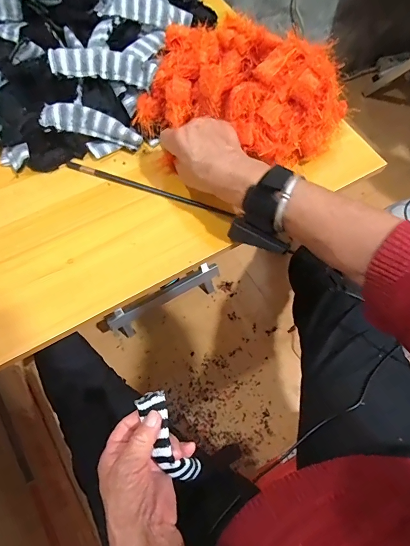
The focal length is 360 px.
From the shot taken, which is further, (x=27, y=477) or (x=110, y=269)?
(x=27, y=477)

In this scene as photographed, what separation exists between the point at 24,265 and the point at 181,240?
0.180m

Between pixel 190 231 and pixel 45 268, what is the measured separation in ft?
0.559

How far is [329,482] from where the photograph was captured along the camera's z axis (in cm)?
34.1

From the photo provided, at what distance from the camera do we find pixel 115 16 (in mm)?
447

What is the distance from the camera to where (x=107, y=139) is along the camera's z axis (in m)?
0.462

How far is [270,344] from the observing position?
871mm

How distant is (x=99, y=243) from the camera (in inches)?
16.70

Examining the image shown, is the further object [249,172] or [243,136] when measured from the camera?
[243,136]

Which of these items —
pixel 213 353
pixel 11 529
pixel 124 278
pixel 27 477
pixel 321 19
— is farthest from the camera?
pixel 321 19

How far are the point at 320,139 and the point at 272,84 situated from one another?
8.8 cm

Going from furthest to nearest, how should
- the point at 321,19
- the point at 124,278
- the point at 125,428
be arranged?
the point at 321,19, the point at 124,278, the point at 125,428

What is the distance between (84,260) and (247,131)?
244 mm

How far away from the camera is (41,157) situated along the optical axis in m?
0.451

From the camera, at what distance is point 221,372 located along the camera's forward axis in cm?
83.4

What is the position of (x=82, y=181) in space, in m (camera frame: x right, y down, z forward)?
(-0.154, -0.115, 0.451)

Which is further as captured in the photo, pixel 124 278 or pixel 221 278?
pixel 221 278

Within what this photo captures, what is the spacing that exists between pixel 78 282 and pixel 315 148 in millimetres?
330

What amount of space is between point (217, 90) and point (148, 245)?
19.3 centimetres

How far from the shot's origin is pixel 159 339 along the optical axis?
862 millimetres

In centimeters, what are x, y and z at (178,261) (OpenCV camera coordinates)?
(-3.1, -1.3, 42.0)

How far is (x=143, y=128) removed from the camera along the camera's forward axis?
1.510ft

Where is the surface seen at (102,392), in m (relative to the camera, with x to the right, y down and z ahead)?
(-0.155, 0.182, 0.545)
